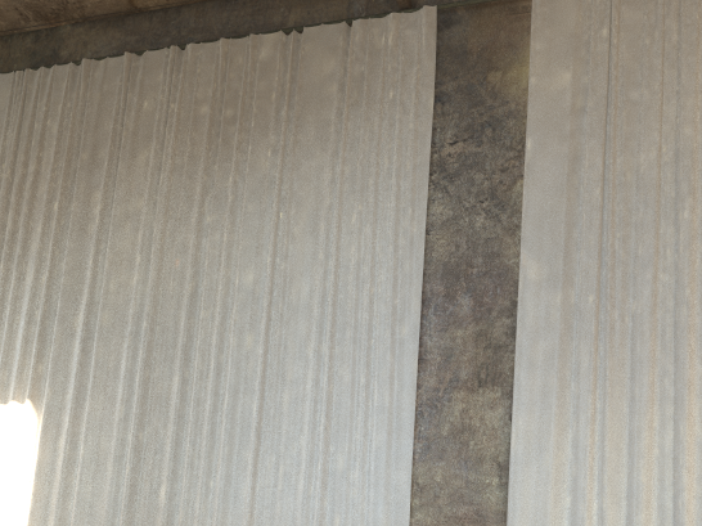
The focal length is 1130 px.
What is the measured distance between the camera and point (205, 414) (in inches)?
449

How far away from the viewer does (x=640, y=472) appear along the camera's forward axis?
9868mm

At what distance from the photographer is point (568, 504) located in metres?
10.0

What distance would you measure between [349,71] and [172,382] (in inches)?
150

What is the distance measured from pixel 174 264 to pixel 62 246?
5.03 ft

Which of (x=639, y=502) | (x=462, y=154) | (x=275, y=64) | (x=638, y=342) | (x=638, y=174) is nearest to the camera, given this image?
(x=639, y=502)

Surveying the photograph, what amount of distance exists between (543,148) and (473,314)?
175cm

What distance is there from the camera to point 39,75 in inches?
547

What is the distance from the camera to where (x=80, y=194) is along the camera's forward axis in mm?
12983

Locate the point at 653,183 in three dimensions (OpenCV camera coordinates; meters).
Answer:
(2.78, -0.70, 10.98)

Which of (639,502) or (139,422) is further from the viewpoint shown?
(139,422)

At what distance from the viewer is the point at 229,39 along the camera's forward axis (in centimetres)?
1323

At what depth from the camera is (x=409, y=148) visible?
12.0 meters

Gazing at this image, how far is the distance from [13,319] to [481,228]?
5.28 m

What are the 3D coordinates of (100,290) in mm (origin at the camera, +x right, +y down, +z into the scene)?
(-2765, 288, 12460)

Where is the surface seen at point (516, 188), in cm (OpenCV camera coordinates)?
(161, -70, 1161)

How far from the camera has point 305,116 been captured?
12.5 m

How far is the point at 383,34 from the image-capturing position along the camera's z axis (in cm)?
1264

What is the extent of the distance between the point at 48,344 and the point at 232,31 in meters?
4.16

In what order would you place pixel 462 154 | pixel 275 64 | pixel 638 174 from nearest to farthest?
pixel 638 174
pixel 462 154
pixel 275 64

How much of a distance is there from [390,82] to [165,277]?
10.2ft

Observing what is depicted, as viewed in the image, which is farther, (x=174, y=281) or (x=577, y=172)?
(x=174, y=281)
